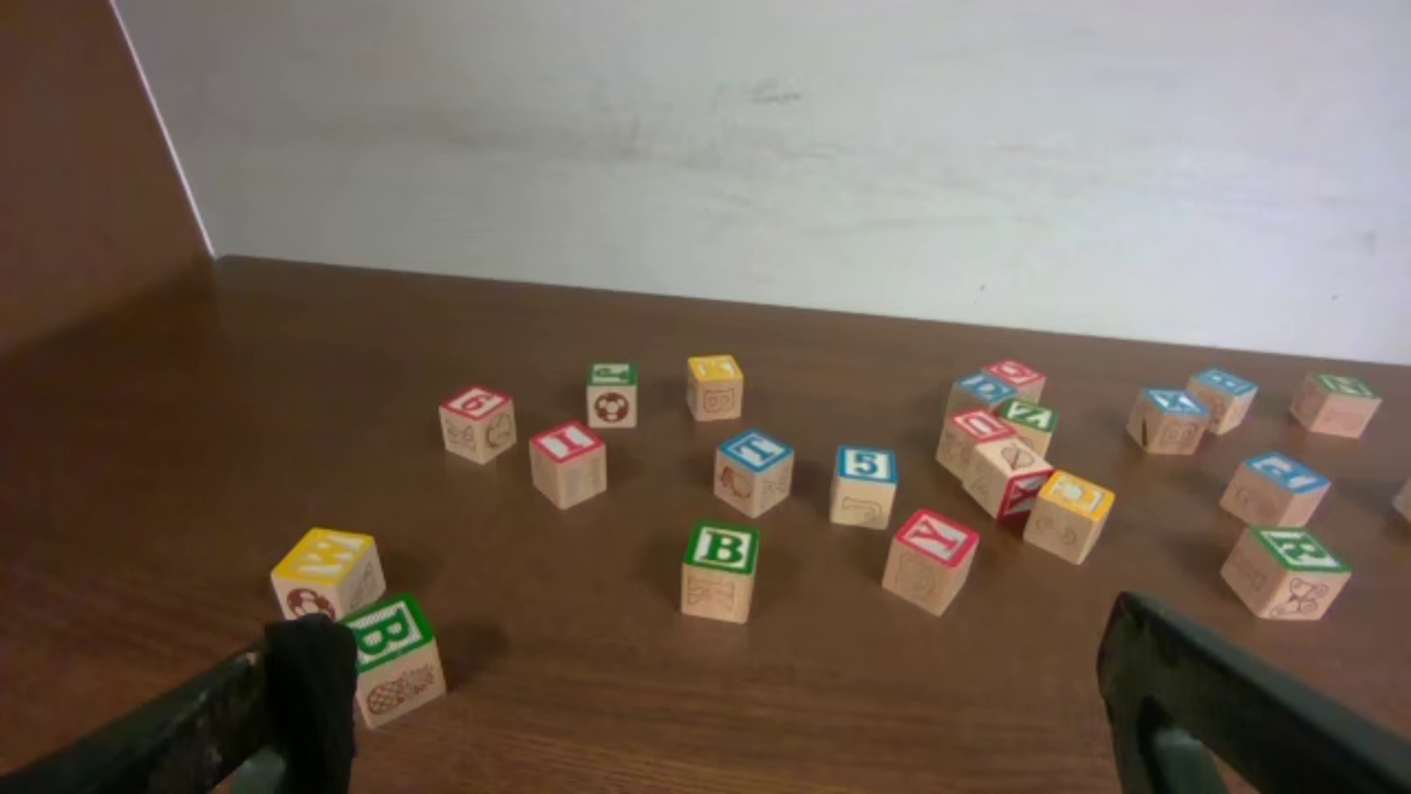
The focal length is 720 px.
1. Compared with 2 centimeters, is the blue-faced cube at (752, 455) wider?
yes
2. The yellow-faced cube at (325, 576) is fixed in place; which horizontal direction should the blue-faced cube at (752, 455) be shifted to reach it?
left
3. quick one: in the image, would the yellow-faced cube at (325, 576) go down or up to get to the blue-faced cube at (752, 455)?
up
